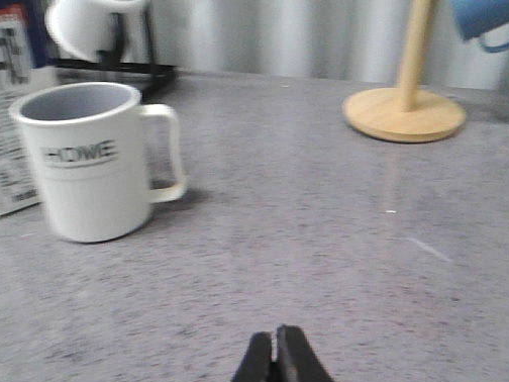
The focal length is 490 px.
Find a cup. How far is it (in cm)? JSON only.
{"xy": [82, 130], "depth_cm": 30.8}
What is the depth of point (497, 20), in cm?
42.8
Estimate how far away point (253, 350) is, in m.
0.102
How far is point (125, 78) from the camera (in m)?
0.668
